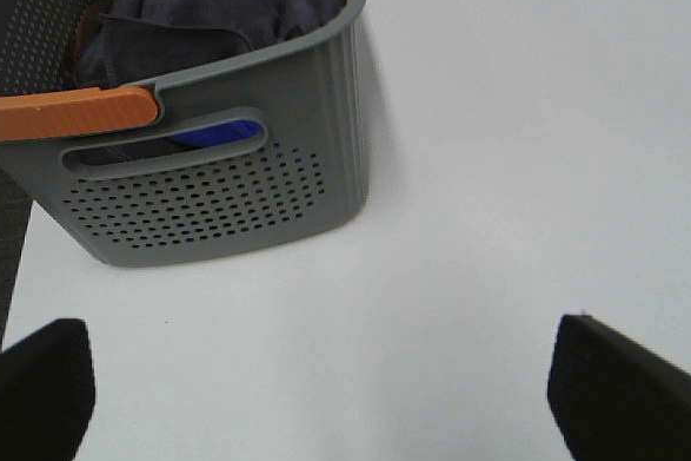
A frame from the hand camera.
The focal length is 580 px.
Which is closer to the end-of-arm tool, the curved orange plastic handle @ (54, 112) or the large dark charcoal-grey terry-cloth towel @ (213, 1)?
The curved orange plastic handle.

